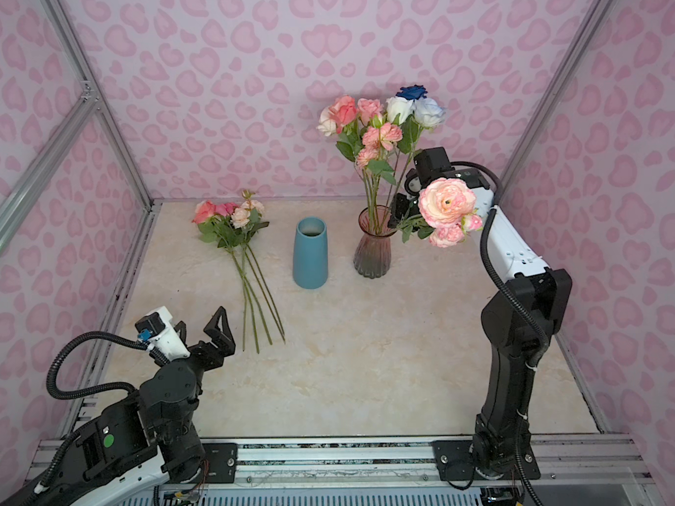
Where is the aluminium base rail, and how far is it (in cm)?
(227, 471), 73.4 cm
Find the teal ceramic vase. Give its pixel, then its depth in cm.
(310, 256), 93.3 cm
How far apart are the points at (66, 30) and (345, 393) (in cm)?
103.5
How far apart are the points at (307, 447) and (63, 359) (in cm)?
53.6
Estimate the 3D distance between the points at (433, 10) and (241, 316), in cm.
86.3
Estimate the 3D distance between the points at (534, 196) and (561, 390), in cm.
53.8
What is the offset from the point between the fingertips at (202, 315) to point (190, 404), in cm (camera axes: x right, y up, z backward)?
3.5, -8.0, 18.7
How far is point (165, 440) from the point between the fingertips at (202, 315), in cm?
22.1
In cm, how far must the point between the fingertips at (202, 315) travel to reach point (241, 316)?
25.7
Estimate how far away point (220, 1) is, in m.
0.828
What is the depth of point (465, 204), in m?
0.538
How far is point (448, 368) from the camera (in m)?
0.877
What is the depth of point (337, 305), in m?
0.987
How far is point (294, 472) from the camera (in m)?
0.741
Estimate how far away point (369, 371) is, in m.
0.874
